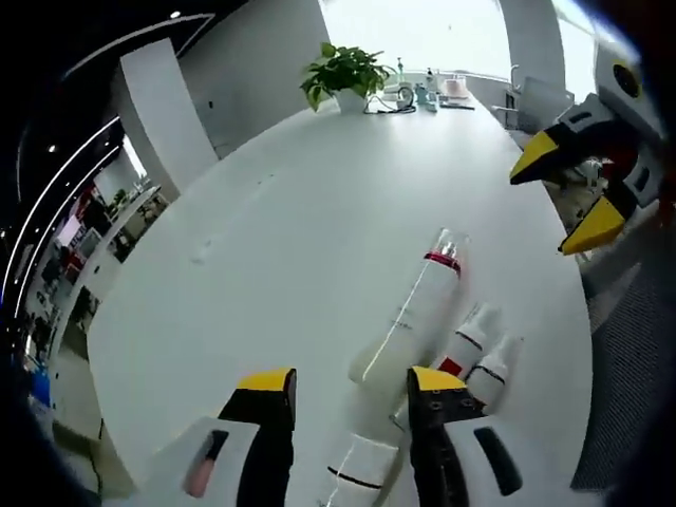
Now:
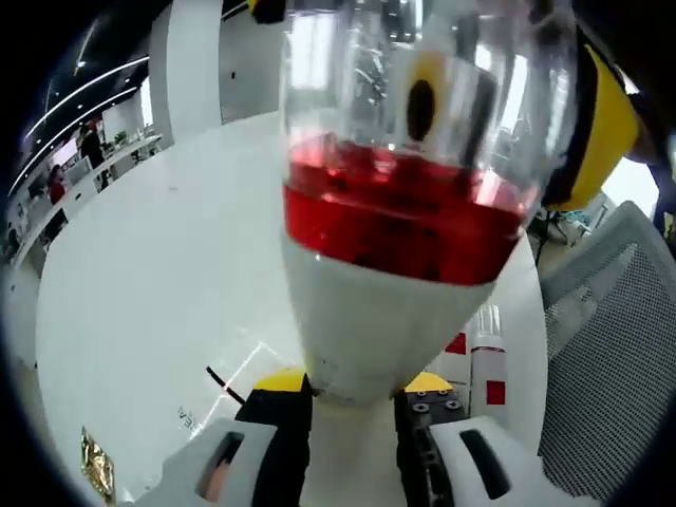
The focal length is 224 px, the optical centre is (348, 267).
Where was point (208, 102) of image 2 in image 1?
[197, 138]
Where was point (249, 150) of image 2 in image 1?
[261, 190]
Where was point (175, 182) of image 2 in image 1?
[198, 248]
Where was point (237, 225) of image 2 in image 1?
[288, 299]
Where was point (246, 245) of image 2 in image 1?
[308, 324]
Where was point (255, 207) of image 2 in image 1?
[298, 271]
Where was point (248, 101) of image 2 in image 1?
[236, 124]
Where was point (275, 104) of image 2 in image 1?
[263, 118]
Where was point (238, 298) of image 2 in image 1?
[323, 385]
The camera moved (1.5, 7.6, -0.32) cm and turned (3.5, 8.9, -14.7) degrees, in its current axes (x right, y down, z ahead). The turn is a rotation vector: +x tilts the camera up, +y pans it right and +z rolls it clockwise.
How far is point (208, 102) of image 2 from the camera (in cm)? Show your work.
Match in image 1: (197, 138)
Lens distortion: too large to triangulate
Depth by eye ≈ 167.8 cm
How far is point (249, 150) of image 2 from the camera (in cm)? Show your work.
Match in image 1: (261, 190)
Lens distortion: too large to triangulate
Depth by eye ≈ 43.8 cm
